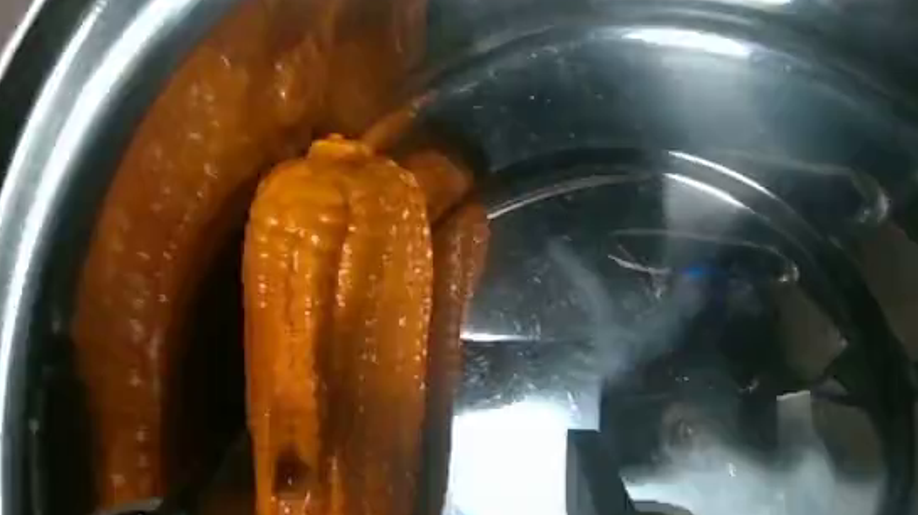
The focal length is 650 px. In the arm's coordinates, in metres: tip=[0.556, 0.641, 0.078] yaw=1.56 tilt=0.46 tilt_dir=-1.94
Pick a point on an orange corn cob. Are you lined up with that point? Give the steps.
Orange corn cob: at (339, 239)
Spot straight below the gripper: (412, 444)
Gap right in the image ≈ 0.003 m
Gap up in the image ≈ 0.049 m
Image right, in the arm's axes = (cos(yaw), sin(yaw)) = (cos(1.56), sin(1.56)) = (0.011, 1.000)
Image up, in the arm's axes = (-sin(yaw), cos(yaw)) = (-1.000, 0.011)
Move = gap right · image right + gap up · image up = 0.003 · (0.011, 1.000) + 0.049 · (-1.000, 0.011) = (-0.049, 0.004) m
Goal = tip + move = (0.556, 0.641) + (-0.049, 0.004) = (0.507, 0.645) m
Distance to move = √((-0.049)² + 0.004²) = 0.049 m
Lined up (within 0.02 m)? 0.049 ≥ 0.02, so no
